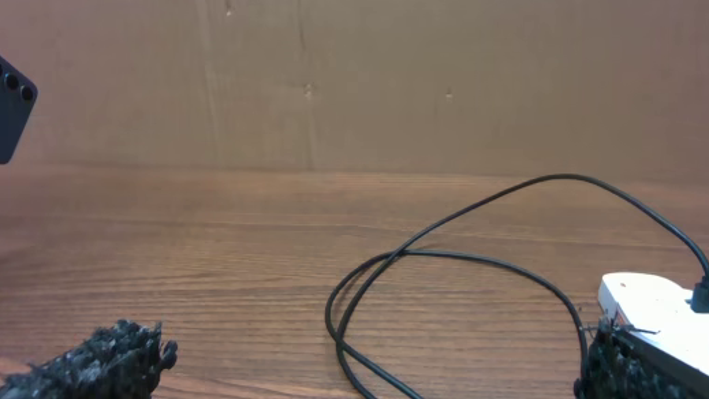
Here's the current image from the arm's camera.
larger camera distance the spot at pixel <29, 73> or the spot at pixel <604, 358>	the spot at pixel <29, 73>
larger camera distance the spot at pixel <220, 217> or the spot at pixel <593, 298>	the spot at pixel <220, 217>
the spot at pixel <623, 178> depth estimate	59.0cm
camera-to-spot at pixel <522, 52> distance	54.3cm
